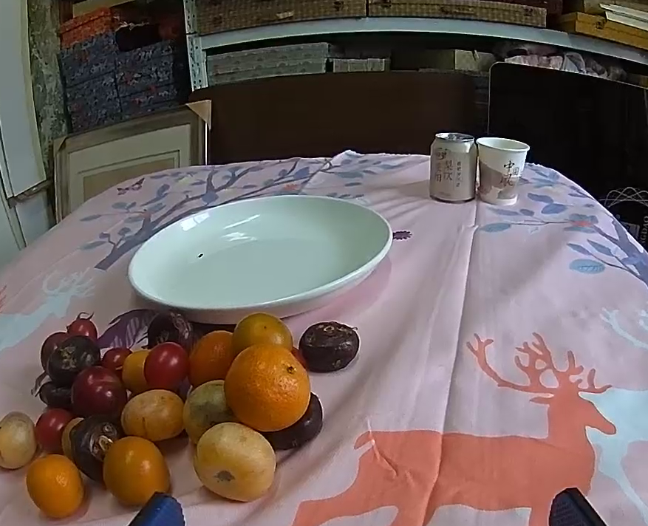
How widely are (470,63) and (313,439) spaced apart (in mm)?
1382

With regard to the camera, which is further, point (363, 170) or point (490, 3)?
point (490, 3)

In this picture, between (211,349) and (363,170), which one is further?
(363,170)

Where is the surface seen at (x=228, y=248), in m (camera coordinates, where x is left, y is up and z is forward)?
(0.105, 0.018, 0.501)

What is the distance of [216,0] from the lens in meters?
1.27

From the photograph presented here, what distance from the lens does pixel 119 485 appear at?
0.669ft

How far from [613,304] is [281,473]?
0.31m

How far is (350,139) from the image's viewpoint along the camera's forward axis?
54.64 inches

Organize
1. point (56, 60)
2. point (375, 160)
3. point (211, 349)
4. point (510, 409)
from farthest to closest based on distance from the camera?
point (56, 60)
point (375, 160)
point (211, 349)
point (510, 409)

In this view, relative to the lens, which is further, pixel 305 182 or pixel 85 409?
pixel 305 182

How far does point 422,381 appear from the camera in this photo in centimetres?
28.5

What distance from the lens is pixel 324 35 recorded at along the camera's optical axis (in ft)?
4.47

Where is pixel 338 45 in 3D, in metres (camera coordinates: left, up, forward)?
(-0.029, 0.743, 1.417)

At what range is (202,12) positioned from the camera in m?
1.31

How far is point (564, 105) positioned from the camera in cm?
113.7

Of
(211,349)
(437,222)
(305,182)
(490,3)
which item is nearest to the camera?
(211,349)

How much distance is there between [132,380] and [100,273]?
270 millimetres

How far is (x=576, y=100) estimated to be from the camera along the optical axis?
1122 millimetres

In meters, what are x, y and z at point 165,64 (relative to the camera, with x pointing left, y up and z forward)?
(0.573, 0.740, 1.472)

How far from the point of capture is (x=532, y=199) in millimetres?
590

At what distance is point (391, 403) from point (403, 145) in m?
1.20

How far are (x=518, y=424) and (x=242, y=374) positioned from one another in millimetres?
165

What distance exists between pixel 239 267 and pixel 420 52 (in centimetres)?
122.1
